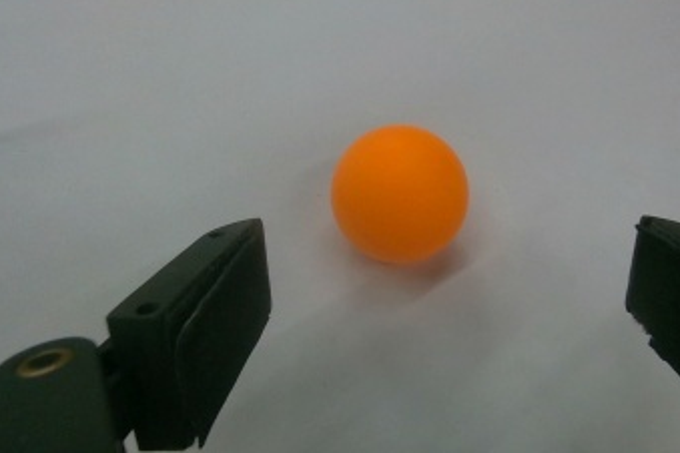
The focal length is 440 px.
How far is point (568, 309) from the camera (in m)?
0.13
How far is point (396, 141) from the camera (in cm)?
11.7
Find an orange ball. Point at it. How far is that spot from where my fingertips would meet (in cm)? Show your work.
Where the fingertips would meet: at (442, 241), depth ≈ 11.4 cm
Orange ball: at (400, 177), depth ≈ 11.3 cm
Forward = object depth − fingertip depth = 11.3 − 11.4 = -0.1 cm
Right of the fingertips ≈ -1.1 cm
Down from the fingertips ≈ -1.7 cm
Total distance = √(forward² + right² + down²) = √((-0.1)² + (-1.1)² + (-1.7)²) = 2.0 cm
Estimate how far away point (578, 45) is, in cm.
20.9
